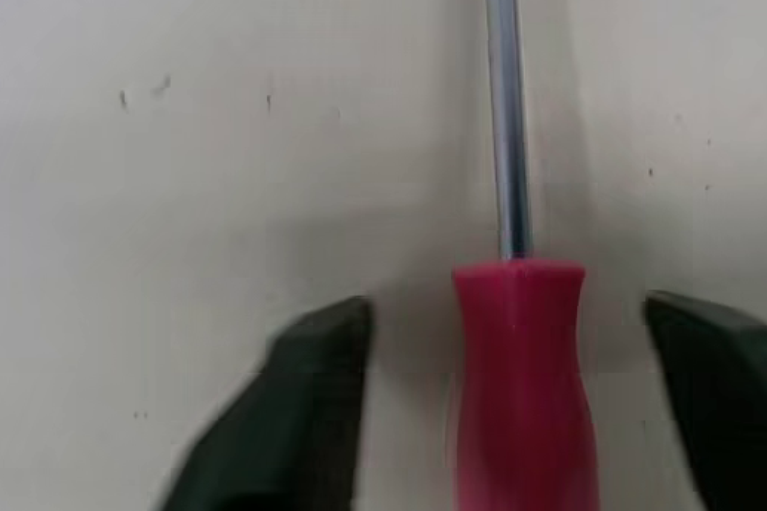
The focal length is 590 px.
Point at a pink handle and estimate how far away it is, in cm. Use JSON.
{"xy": [525, 476], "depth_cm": 8.8}
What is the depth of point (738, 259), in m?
0.106
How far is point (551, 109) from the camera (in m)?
0.104
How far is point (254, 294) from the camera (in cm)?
9.8
